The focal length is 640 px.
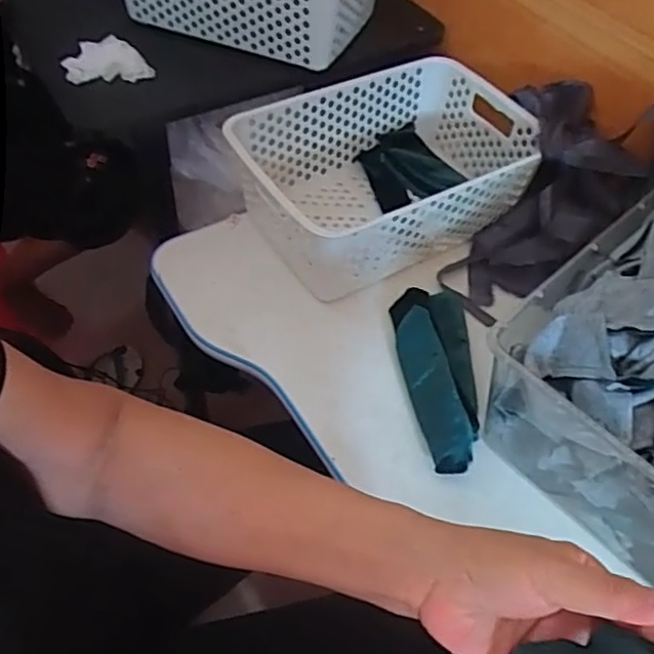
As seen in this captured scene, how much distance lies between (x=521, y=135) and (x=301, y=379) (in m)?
0.377

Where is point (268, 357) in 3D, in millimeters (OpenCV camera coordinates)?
(-58, 30, 634)

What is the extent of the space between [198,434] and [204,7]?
60.5 cm

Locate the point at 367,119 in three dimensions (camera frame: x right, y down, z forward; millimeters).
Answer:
(50, -258, 800)

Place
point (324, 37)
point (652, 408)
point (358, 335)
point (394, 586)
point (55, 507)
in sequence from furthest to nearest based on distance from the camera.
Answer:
1. point (324, 37)
2. point (358, 335)
3. point (652, 408)
4. point (55, 507)
5. point (394, 586)

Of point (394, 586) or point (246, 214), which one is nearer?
point (394, 586)

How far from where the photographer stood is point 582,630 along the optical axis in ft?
1.109

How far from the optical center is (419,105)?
81.9 cm

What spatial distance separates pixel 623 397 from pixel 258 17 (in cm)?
60.0

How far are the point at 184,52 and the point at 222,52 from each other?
0.189ft

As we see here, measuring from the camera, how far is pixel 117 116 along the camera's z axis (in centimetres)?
76.2

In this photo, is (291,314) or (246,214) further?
(246,214)

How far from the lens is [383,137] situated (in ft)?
2.723

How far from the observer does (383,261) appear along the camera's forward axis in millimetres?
666

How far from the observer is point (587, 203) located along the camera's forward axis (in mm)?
687

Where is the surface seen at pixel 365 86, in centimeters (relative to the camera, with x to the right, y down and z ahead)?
(4.6, -28.5, 76.5)

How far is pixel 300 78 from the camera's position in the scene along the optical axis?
0.793m

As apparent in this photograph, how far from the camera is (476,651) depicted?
33.9 centimetres

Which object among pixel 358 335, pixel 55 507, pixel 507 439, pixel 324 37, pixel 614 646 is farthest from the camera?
pixel 324 37

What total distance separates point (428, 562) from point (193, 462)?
15.2 cm

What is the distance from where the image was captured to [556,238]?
68.5cm

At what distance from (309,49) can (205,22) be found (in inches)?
5.83

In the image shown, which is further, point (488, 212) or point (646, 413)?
point (488, 212)
